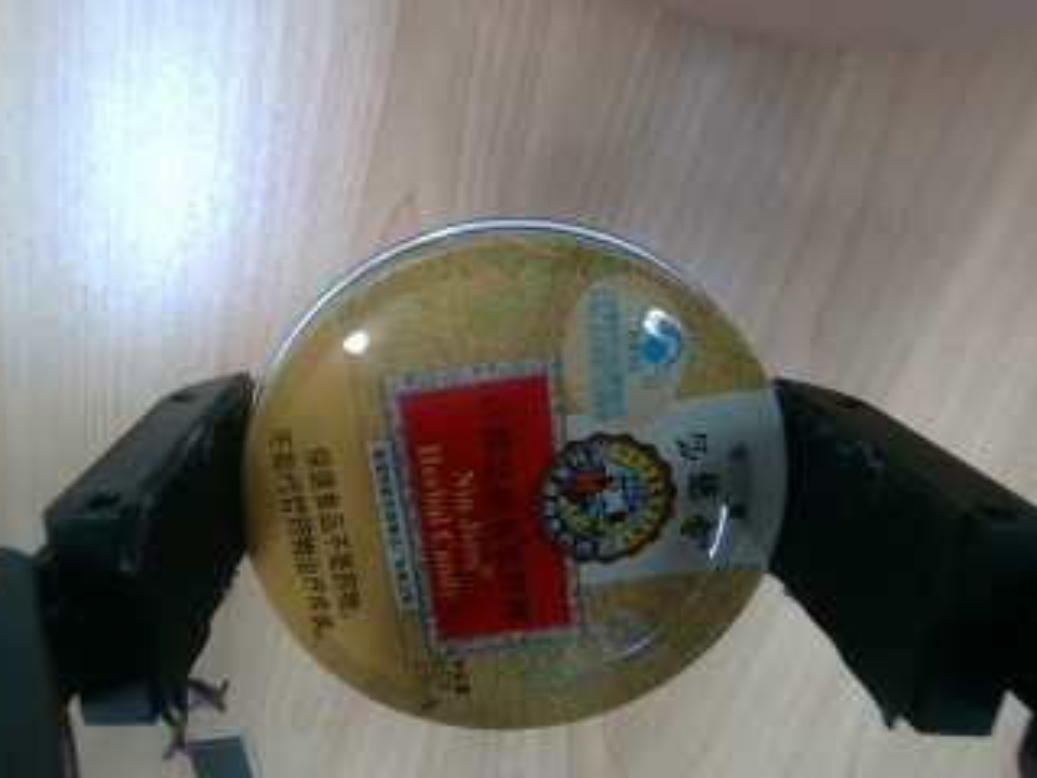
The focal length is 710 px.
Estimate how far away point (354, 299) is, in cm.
7.9
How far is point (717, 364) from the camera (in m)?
0.08
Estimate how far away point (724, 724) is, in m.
0.27
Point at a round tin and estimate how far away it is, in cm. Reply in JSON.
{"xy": [516, 455], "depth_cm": 8.3}
